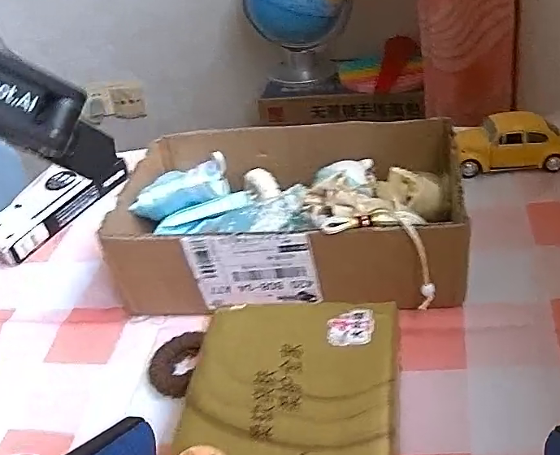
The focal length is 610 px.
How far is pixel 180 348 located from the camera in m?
0.355

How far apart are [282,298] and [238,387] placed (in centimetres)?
11.8

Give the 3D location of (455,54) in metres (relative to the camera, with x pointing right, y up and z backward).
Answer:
(0.260, 0.268, -0.872)

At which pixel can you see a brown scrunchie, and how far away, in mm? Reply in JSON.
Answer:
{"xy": [171, 358], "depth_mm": 352}

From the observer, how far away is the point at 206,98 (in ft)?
4.740

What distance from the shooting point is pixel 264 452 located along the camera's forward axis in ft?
0.739

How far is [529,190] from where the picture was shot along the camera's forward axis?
0.452 m

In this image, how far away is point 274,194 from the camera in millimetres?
434

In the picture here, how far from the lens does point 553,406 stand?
281mm

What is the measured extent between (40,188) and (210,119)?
0.947 metres

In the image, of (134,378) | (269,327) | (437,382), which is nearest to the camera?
(269,327)

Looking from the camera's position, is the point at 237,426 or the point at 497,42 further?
the point at 497,42

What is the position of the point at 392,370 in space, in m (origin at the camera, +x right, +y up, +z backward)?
(0.048, -0.061, -0.252)

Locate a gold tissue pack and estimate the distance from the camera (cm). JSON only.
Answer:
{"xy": [291, 421], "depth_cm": 23.6}

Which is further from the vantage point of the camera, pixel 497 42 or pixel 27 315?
pixel 497 42

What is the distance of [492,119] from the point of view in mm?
479

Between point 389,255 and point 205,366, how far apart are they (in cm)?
12.6

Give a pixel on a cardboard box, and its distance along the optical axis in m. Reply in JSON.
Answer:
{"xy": [373, 274], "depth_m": 0.348}

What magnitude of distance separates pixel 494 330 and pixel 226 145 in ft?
0.798

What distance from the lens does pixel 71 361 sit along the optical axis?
38.1 centimetres
